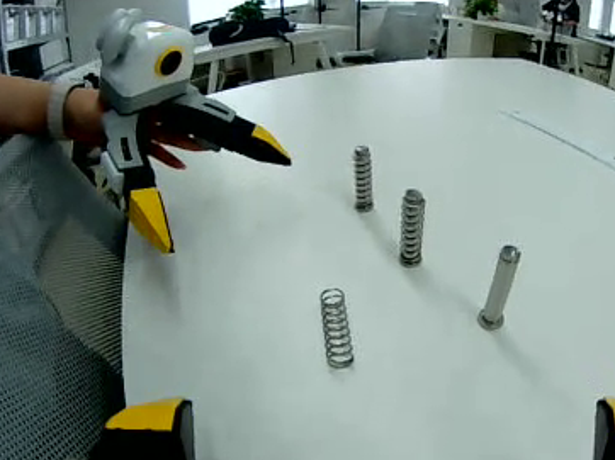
Question: If you measured straight from the surface at <235, 214> to the surface at <328, 177> with a ruler, what would you get? No need to be exact. Answer in a sentence.
Answer: The distance is about 11 centimeters.

Question: what depth is the surface at <136, 291> at
No need to be exact. Tell me briefly.
Answer: Depth: 28 centimeters.

Question: So how far is the surface at <461, 85> from the surface at <607, 138>? No need to be exact. Answer in a sentence.
Answer: It's about 33 centimeters.

Question: Give me the range from the camera to the surface at <420, 140>. No need to be exact. Answer in a sentence.
Answer: It's 44 centimeters away.

